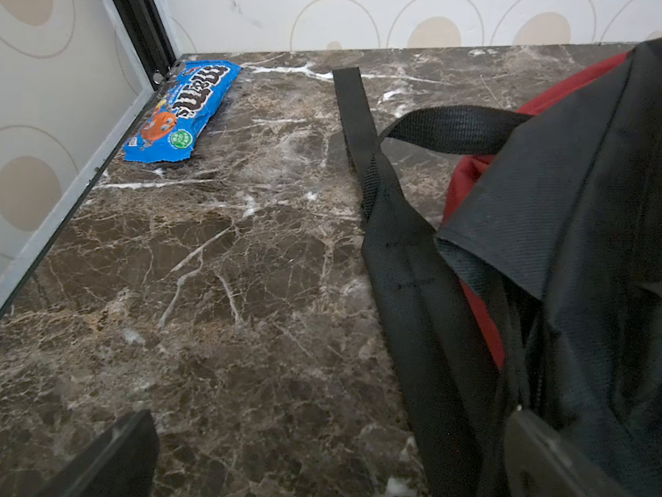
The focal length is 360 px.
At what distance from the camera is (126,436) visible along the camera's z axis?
8.5cm

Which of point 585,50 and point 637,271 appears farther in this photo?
point 585,50

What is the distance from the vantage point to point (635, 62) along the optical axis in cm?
19.4

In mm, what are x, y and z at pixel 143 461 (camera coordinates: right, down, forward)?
(-47, 49, 93)

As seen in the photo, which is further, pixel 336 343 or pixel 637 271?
pixel 336 343

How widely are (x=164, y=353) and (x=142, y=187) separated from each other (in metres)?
0.14

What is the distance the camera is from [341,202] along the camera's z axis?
24.6cm

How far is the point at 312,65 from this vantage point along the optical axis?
0.36 metres

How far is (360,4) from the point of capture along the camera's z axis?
1.218 ft

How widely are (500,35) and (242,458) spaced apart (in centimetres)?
43.8

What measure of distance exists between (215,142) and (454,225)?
224 mm

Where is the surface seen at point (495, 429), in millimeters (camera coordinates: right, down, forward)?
(58, 60, 133)

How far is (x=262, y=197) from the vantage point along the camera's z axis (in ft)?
0.84

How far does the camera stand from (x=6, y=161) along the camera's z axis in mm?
272

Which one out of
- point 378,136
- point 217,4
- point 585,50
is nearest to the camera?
point 378,136

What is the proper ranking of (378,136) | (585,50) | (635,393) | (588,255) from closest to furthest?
(635,393)
(588,255)
(378,136)
(585,50)

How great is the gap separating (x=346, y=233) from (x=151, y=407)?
137 millimetres

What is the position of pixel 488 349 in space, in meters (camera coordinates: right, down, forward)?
(0.074, 0.044, 0.175)

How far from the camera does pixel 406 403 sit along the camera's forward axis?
17.0cm

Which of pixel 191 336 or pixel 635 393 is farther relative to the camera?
pixel 191 336

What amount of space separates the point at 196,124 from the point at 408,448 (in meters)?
0.26

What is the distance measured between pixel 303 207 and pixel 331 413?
0.12 metres

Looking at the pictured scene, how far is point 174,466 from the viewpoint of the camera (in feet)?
0.54
